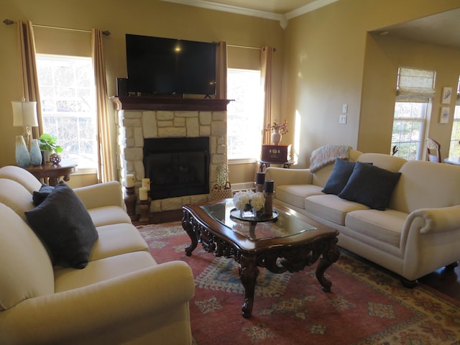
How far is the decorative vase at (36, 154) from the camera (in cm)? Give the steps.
Edge pixels: (34, 138), (37, 166)
Actual size ≈ 30.3 cm
Apparent size = √((37 − 34)² + (166 − 138)²) = 28 px
Focal length ≈ 320 px
Depth = focal length × actual size / apparent size = 320 × 30.3 / 28 = 346.3 cm
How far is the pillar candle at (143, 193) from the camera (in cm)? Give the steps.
Edge pixels: (143, 187), (143, 201)
Actual size ≈ 17.2 cm
Apparent size = 201 − 187 = 14 px
Depth = focal length × actual size / apparent size = 320 × 17.2 / 14 = 393.1 cm
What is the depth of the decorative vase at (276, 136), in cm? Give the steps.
Edge pixels: (276, 129), (276, 145)
Actual size ≈ 25.2 cm
Apparent size = 145 − 129 = 16 px
Depth = focal length × actual size / apparent size = 320 × 25.2 / 16 = 504.0 cm
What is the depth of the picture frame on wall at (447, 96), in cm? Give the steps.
Edge pixels: (447, 87), (445, 104)
Actual size ≈ 29.0 cm
Apparent size = √((447 − 445)² + (104 − 87)²) = 17 px
Depth = focal length × actual size / apparent size = 320 × 29.0 / 17 = 545.9 cm
